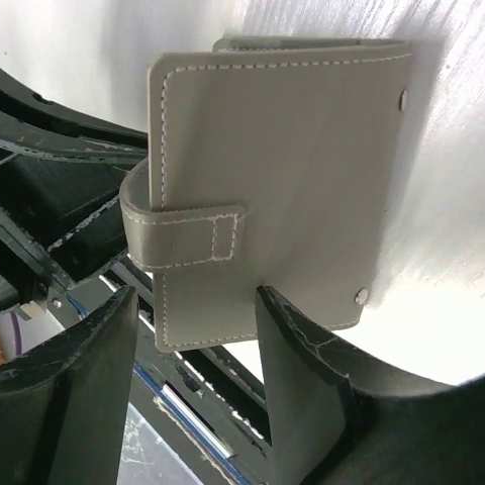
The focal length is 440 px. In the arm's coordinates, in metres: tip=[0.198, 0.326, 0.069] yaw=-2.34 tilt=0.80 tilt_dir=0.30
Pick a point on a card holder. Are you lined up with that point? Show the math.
Card holder: pixel (254, 196)
Spot straight below the gripper: (195, 293)
Offset right in the image ≈ 0.010 m
Offset up in the image ≈ 0.034 m
Image right, in the arm's axes = (cos(yaw), sin(yaw)) = (cos(-2.34), sin(-2.34)) = (-0.696, -0.718)
Image up, in the arm's axes = (-sin(yaw), cos(yaw)) = (0.718, -0.696)
Move = offset right × image right + offset up × image up = 0.010 × (-0.696, -0.718) + 0.034 × (0.718, -0.696) = (0.017, -0.031) m
Target = tip + move = (0.198, 0.326) + (0.017, -0.031) = (0.215, 0.295) m
Length of the move = √(0.017² + (-0.031)²) = 0.035 m
Lined up (within 0.02 m)? 0.035 ≥ 0.02, so no
